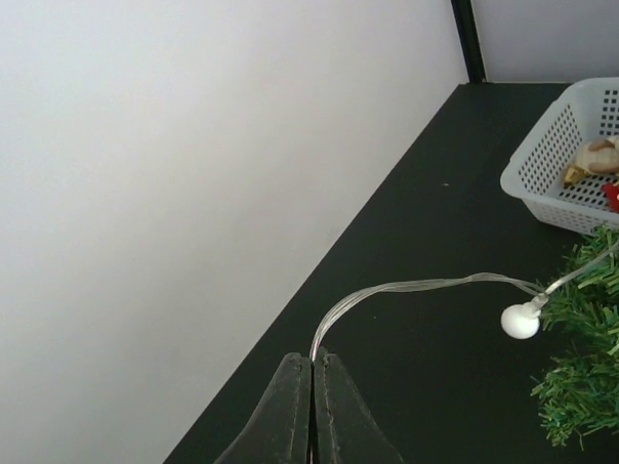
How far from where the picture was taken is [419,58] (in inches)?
33.66

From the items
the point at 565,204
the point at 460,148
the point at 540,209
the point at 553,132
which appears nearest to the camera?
the point at 565,204

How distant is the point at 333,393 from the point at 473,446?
52.8cm

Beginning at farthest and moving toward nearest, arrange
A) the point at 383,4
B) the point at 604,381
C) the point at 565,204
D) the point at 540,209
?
1. the point at 383,4
2. the point at 540,209
3. the point at 565,204
4. the point at 604,381

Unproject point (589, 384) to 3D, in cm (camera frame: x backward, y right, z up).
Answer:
(-29.6, 21.1, -11.5)

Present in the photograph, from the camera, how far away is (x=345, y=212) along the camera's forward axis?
83.6 centimetres

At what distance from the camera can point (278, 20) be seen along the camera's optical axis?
617 millimetres

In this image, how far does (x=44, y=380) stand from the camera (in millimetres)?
536

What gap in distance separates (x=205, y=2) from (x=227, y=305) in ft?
1.527

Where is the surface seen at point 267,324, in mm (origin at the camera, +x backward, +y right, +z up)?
(-776, -80, -178)

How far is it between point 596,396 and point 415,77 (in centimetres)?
72.7

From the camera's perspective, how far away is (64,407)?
1.844 ft

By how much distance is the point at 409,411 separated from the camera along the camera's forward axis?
55.8 centimetres

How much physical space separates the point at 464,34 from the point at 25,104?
2.861ft

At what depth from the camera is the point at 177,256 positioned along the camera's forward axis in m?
0.615

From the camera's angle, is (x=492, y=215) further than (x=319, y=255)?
No

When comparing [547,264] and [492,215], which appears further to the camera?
[492,215]

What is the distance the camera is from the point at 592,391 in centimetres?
29.7

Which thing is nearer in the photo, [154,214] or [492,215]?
[154,214]

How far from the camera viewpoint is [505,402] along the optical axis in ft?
1.669

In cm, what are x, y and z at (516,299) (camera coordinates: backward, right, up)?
(-58.4, 30.3, -10.0)

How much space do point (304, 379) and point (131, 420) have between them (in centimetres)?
68.5

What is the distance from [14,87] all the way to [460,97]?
2.809ft
